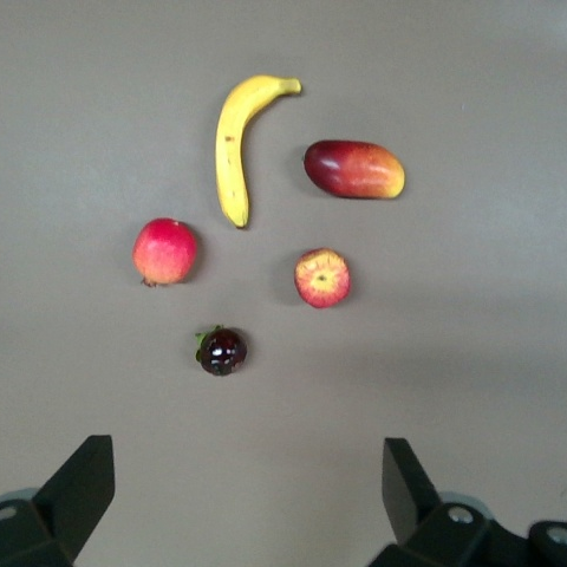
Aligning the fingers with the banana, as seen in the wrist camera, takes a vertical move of 201 mm up.
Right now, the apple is 382 mm from the gripper tips.
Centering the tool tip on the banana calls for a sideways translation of 43 mm to the left.
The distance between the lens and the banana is 544 mm.
